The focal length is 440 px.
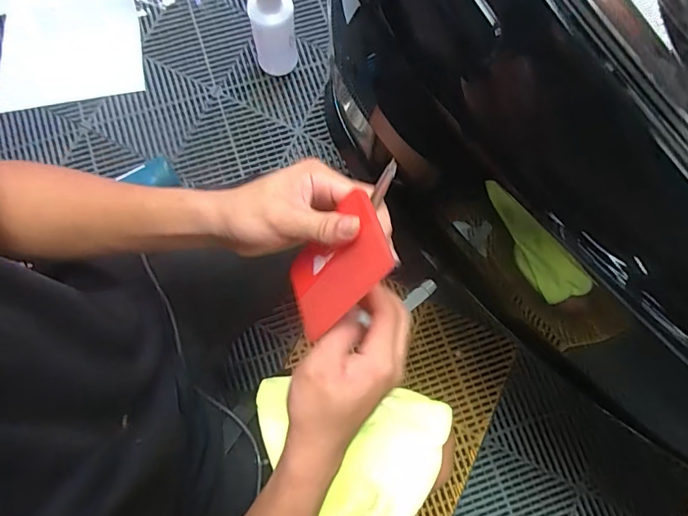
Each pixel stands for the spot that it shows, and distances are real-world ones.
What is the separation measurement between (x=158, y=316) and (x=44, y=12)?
3.226ft

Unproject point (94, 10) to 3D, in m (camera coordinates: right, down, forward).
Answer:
(-0.580, -0.576, 1.032)

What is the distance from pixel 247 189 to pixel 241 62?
73.3 cm

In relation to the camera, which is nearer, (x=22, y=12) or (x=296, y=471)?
(x=296, y=471)

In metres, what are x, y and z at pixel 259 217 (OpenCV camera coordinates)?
(-0.061, -0.029, 0.321)

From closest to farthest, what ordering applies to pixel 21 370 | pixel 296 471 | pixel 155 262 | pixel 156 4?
pixel 21 370, pixel 296 471, pixel 155 262, pixel 156 4

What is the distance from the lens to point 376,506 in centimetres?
51.6

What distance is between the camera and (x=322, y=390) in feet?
1.041

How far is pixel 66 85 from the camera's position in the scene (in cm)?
111.7

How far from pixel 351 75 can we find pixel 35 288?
1.850 feet

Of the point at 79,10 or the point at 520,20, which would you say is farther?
the point at 79,10

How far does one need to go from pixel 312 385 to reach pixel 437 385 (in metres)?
0.597

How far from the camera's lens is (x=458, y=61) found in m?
0.691

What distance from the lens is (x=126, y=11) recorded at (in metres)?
1.017

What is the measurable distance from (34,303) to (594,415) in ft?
2.931

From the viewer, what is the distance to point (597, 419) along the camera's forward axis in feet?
2.705

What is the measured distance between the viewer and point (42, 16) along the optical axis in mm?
1047

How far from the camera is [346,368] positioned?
32.9cm

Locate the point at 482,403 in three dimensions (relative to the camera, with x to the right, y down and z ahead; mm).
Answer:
(265, 277, 848)

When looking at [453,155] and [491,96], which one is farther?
[453,155]

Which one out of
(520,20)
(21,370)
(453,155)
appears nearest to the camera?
(21,370)

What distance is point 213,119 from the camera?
3.074ft

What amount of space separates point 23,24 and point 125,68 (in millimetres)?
234
